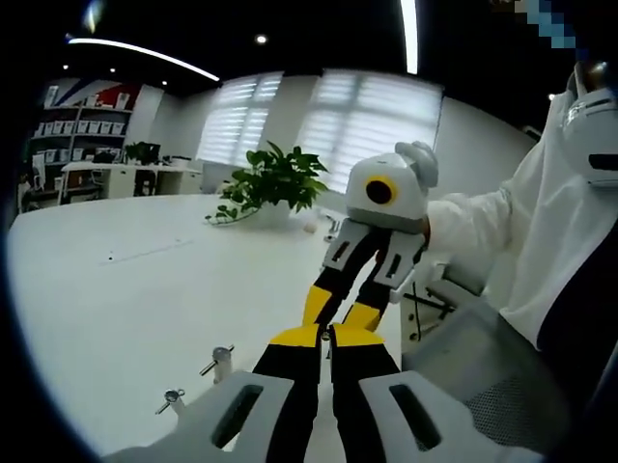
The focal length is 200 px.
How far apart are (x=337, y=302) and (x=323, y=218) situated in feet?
4.12

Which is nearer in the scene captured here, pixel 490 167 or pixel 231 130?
pixel 490 167

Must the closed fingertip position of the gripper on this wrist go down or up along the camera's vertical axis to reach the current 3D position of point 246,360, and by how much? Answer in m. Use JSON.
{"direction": "down", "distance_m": 0.107}

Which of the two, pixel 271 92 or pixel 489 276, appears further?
pixel 271 92

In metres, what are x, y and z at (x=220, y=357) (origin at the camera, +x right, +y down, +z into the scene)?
(-0.096, 0.116, 0.151)

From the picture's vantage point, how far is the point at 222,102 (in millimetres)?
3110

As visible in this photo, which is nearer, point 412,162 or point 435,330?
point 412,162

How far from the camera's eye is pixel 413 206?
0.518ft

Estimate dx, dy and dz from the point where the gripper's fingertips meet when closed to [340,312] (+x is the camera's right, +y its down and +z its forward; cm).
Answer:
(3.5, 10.0, 28.6)

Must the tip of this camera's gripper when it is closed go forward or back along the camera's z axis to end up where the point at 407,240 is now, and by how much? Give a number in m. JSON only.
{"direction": "forward", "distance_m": 0.063}

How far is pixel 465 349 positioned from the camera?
8.20 inches

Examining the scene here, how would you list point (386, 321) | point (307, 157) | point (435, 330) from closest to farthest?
point (435, 330), point (386, 321), point (307, 157)

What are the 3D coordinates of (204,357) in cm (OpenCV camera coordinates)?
(-15.2, 15.8, 19.7)

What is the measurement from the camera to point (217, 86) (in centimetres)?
311.9

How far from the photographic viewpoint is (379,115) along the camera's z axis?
2.16m

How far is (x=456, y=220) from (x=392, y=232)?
110 millimetres

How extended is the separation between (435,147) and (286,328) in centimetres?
247.1

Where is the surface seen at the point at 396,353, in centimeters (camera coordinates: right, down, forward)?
(13.3, 21.0, 30.3)

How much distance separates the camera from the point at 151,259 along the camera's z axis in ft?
1.10

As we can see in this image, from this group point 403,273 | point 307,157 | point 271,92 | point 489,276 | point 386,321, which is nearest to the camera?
point 403,273

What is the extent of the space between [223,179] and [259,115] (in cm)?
195.4

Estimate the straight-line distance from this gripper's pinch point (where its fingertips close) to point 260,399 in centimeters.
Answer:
7.4

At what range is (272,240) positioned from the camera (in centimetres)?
70.2

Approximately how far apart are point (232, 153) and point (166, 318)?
11.416 ft

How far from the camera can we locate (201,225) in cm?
63.5

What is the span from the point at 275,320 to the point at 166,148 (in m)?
5.77

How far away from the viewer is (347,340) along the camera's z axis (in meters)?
0.09
